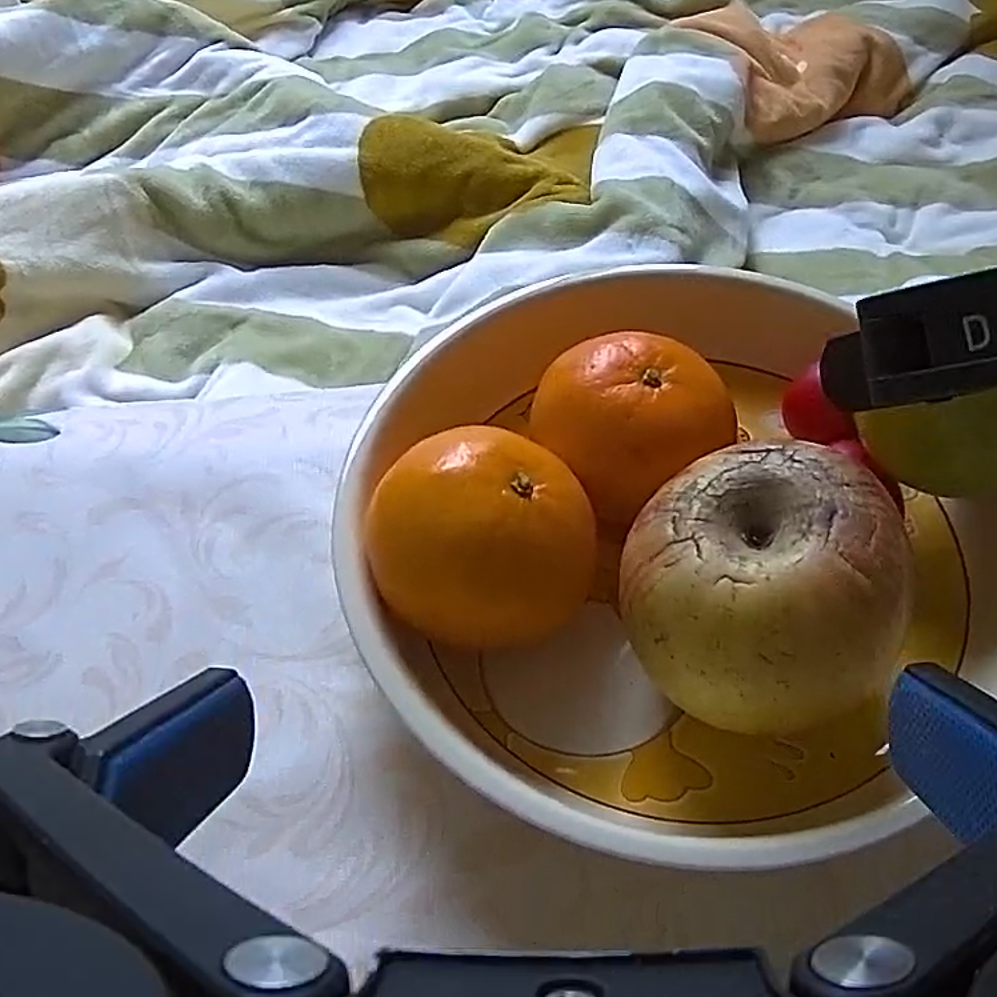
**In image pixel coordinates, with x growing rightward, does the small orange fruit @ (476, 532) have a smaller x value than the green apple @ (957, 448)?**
yes

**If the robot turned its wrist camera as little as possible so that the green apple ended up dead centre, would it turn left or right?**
right

